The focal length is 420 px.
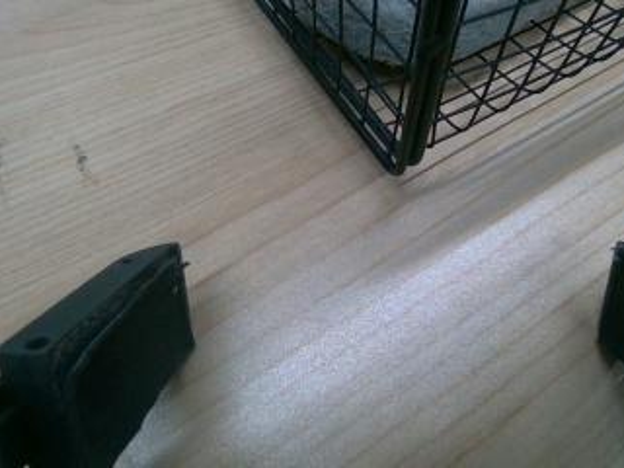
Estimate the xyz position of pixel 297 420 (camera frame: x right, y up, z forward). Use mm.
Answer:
(-3, -39, 90)

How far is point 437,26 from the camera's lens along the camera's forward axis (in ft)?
0.223

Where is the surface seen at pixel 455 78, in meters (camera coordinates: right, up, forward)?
(0.045, 0.049, 0.129)

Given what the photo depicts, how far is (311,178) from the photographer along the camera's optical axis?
117 millimetres

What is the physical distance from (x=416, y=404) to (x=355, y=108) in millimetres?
80

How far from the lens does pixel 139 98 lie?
0.136 m

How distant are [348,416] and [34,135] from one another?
120 mm

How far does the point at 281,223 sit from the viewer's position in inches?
4.40

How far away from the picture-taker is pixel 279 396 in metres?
0.092

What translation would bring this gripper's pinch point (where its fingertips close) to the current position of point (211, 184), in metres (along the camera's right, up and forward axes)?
(-0.047, 0.021, 0.007)

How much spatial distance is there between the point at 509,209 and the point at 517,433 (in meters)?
0.054

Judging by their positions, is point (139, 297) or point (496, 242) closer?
point (139, 297)

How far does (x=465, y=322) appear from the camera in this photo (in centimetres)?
9.6

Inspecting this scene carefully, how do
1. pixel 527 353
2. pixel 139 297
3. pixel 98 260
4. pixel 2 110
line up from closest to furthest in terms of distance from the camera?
pixel 139 297
pixel 527 353
pixel 98 260
pixel 2 110

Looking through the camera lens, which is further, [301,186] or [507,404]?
[301,186]

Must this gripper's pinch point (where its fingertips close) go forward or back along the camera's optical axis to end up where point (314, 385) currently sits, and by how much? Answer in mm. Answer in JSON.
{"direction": "back", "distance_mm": 19}

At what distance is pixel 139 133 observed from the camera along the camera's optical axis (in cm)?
13.0

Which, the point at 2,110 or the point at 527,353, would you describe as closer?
the point at 527,353

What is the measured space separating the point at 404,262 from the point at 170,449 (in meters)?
0.066

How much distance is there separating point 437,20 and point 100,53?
12.3 centimetres

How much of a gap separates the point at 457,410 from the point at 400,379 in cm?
1.3

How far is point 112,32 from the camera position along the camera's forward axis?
151 millimetres

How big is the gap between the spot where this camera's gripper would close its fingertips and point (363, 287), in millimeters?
14

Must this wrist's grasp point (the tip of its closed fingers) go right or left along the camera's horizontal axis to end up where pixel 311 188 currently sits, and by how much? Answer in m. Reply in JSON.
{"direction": "left", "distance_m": 0.020}

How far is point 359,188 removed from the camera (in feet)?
0.376

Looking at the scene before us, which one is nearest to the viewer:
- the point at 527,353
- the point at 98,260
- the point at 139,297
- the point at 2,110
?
the point at 139,297

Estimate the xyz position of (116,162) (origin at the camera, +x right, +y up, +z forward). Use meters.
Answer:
(-0.055, 0.020, 0.125)
